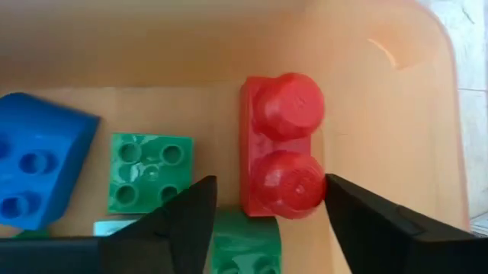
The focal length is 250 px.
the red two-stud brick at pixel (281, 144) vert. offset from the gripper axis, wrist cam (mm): up 18
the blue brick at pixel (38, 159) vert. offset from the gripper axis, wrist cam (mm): up 18
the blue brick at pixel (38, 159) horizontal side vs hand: left
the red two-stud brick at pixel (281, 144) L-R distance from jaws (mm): right 5
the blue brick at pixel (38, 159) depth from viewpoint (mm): 89
